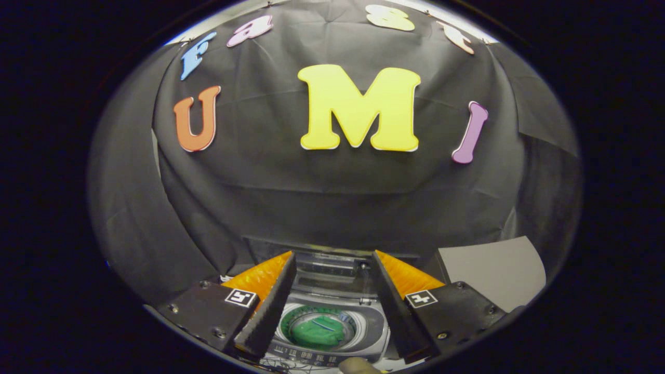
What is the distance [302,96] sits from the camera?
1.345 feet

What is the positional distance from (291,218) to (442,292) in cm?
62.6

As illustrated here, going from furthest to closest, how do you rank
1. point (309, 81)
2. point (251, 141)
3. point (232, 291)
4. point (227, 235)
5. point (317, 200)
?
point (227, 235) > point (317, 200) > point (251, 141) > point (309, 81) > point (232, 291)

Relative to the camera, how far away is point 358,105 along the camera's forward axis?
0.420m

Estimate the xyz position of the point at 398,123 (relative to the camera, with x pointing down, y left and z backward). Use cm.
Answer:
(-22.5, -18.4, -44.3)

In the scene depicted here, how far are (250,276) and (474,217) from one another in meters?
0.914

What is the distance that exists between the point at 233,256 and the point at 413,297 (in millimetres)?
1077

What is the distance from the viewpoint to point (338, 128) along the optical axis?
46.1 cm

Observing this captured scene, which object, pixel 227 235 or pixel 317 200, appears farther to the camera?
pixel 227 235

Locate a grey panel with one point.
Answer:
(493, 270)

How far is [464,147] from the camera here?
1.542ft

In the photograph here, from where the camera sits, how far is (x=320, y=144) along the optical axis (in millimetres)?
483

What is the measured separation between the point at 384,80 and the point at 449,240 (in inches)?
33.61

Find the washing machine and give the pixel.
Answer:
[332,324]

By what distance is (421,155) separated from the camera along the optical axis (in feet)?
1.635

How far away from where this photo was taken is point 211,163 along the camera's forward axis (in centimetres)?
51.5

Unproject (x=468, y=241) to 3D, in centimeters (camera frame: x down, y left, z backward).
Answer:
(35.0, -75.3, -68.7)

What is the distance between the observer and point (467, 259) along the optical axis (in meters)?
0.246

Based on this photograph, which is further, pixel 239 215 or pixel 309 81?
pixel 239 215
